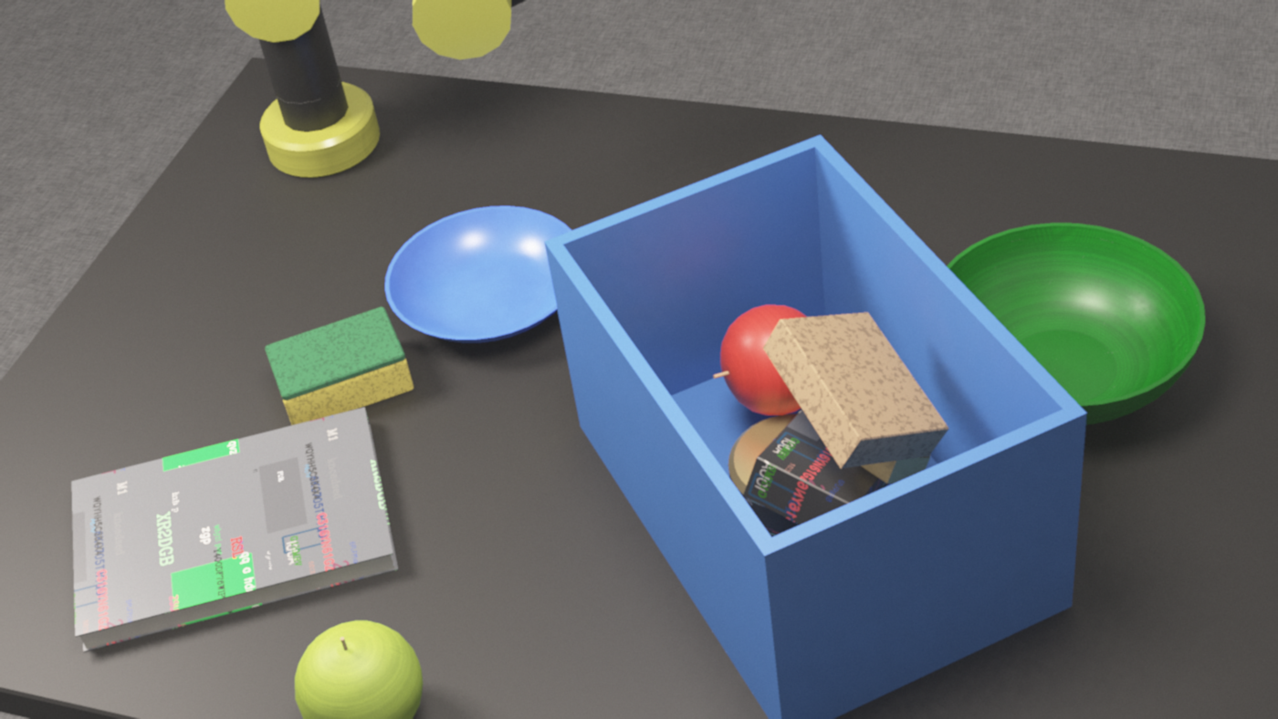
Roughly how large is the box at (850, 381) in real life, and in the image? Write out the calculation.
True size ≈ 10.3 cm
Endpoints: (807, 317), (902, 459)
Size in the image = √((902 − 807)² + (459 − 317)²) = 171 px
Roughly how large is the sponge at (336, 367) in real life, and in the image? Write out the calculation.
True size ≈ 9.1 cm
Endpoints: (278, 388), (401, 346)
Size in the image = √((401 − 278)² + (388 − 346)²) = 130 px
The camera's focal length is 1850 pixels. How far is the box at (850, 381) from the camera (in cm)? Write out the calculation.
Distance = focal length × true size / size in the image = 1850 × 10.3 / 171 = 111.4 cm
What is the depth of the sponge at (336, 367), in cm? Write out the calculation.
Distance = focal length × true size / size in the image = 1850 × 9.1 / 130 = 129.5 cm
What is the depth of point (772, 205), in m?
1.23
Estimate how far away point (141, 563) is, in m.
1.22
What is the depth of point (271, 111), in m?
1.55
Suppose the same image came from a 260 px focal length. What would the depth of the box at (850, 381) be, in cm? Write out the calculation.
Distance = focal length × true size / size in the image = 260 × 10.3 / 171 = 15.7 cm
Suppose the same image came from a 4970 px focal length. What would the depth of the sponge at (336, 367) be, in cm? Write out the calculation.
Distance = focal length × true size / size in the image = 4970 × 9.1 / 130 = 347.9 cm
